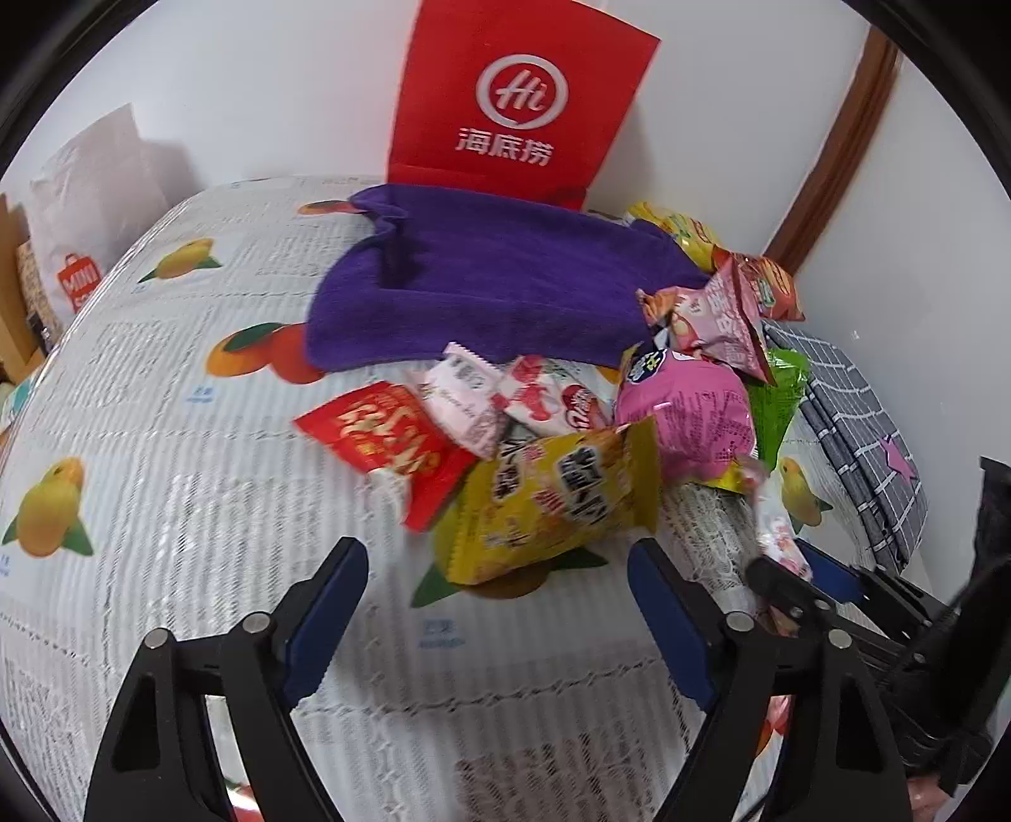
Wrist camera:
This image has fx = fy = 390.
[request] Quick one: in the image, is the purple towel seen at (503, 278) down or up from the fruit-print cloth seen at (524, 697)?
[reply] up
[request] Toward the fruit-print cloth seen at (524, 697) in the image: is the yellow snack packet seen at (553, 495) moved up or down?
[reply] down
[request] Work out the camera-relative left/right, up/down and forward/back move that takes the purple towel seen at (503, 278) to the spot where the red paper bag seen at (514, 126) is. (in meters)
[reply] 0.011 right / 0.179 up / 0.000 back
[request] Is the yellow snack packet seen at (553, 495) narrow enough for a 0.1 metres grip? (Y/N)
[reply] Y.
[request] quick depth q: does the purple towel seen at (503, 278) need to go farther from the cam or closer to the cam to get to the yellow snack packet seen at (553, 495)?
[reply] closer
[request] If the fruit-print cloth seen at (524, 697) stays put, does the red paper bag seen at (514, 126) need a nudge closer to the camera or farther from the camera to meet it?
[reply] closer
